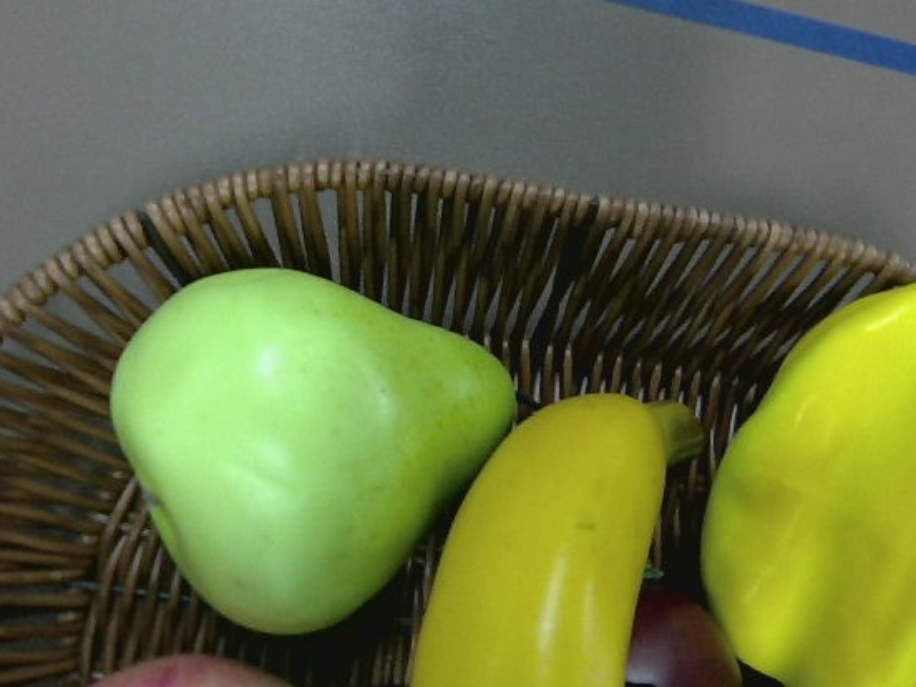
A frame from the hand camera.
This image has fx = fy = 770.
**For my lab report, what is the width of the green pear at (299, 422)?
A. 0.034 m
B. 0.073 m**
B. 0.073 m

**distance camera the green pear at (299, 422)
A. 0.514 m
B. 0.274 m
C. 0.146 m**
C. 0.146 m

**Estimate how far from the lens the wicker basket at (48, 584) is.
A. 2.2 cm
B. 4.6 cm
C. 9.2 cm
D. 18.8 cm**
D. 18.8 cm

